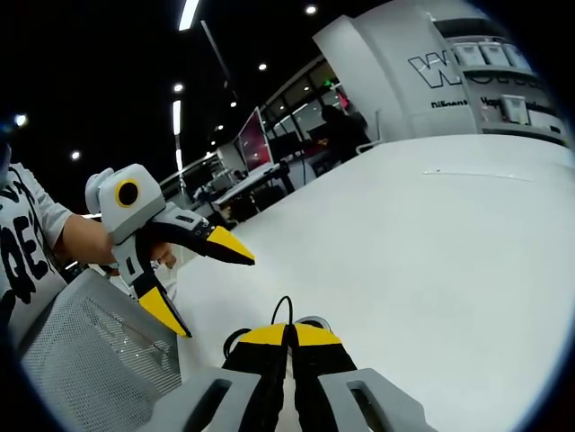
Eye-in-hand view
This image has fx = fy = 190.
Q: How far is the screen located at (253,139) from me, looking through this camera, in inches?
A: ~27.7 in
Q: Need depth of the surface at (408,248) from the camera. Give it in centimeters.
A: ~19.2 cm
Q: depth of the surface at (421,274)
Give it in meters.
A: ~0.153 m
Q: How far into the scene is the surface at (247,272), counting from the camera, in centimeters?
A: ~30.8 cm
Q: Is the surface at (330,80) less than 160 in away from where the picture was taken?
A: Yep
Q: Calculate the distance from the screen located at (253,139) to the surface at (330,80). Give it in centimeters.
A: ~290.9 cm
